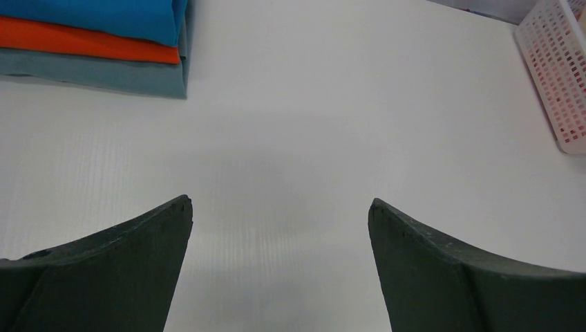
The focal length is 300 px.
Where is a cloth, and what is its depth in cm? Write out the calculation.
Pixel: (27, 34)
Edge pixels: (87, 54), (91, 30)
Apparent span = √((91 − 87)² + (54 − 30)²) = 24 px
Real span ≈ 2.2 cm
Depth = focal length × real span ÷ apparent span = 300 × 2.2 ÷ 24 = 27.5 cm
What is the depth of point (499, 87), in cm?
53.2
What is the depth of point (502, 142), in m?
0.48
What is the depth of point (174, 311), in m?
0.26
